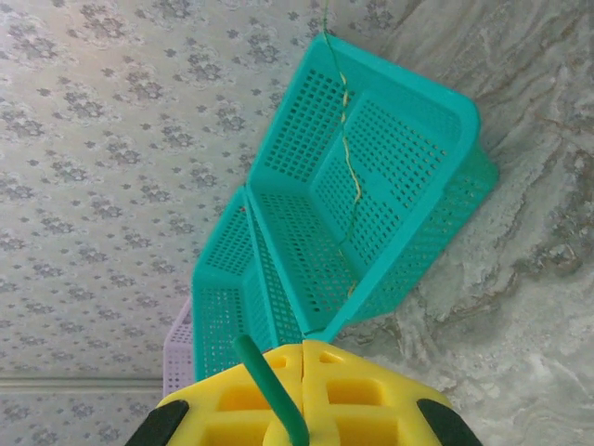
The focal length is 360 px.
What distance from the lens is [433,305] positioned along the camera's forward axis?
37.2 centimetres

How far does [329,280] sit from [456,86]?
10.54 inches

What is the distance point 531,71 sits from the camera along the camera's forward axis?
338 millimetres

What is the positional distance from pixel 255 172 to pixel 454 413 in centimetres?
55.4

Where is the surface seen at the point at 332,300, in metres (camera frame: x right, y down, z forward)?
(0.039, 0.088, 0.414)

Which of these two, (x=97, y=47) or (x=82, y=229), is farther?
(x=82, y=229)

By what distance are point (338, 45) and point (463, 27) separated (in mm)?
147

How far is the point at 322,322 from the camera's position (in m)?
0.377

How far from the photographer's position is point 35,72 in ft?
1.499

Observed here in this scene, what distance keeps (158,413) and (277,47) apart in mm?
532

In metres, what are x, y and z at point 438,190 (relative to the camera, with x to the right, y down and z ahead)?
(0.105, -0.025, 0.270)

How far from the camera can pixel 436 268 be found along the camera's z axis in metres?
0.379

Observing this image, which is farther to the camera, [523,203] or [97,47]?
[97,47]

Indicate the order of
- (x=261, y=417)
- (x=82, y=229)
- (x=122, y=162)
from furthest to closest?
(x=82, y=229)
(x=122, y=162)
(x=261, y=417)

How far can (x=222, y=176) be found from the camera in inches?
24.81

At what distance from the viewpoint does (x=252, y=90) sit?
544 millimetres

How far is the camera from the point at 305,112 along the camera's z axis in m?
0.557
